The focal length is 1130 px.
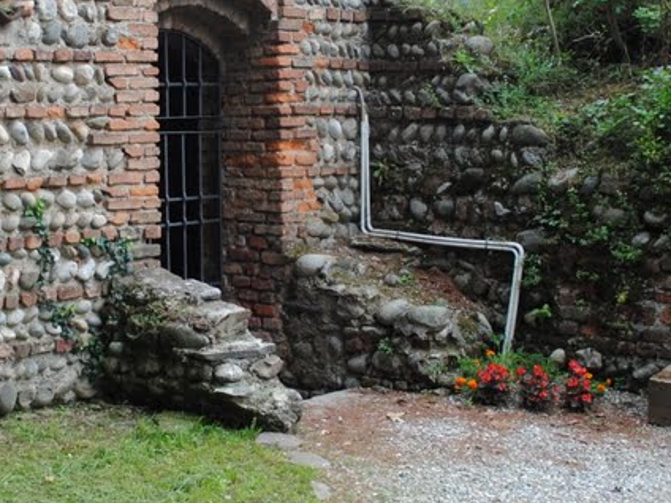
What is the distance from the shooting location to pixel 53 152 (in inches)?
307

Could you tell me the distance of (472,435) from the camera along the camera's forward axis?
7774 millimetres

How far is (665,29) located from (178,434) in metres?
6.07

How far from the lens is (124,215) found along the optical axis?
8.30 metres

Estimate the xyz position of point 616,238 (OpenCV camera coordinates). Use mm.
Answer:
(2150, -106, 9063)

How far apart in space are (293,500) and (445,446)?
1644 millimetres

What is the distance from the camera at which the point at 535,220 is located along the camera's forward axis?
9530mm

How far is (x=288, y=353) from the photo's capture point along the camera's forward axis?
9.69 m

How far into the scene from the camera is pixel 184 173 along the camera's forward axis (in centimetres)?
978

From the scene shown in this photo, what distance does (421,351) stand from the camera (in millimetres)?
8974

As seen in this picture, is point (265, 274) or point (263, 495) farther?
point (265, 274)

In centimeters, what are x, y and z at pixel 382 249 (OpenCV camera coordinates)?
(40, -2, 1029)

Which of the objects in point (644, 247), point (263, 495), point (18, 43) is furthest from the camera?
point (644, 247)

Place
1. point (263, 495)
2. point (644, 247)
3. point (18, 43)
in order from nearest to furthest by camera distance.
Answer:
1. point (263, 495)
2. point (18, 43)
3. point (644, 247)

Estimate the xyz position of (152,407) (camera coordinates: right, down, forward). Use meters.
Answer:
(-1.30, 1.11, 7.91)

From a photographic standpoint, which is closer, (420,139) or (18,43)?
(18,43)

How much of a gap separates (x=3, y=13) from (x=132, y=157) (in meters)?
1.52

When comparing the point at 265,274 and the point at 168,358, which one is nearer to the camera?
the point at 168,358

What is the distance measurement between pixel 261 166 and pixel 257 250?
0.74 metres

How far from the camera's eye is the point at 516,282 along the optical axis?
31.1 feet

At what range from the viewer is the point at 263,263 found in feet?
32.3

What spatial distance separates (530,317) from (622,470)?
2529 mm

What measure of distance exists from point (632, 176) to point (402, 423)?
273 cm
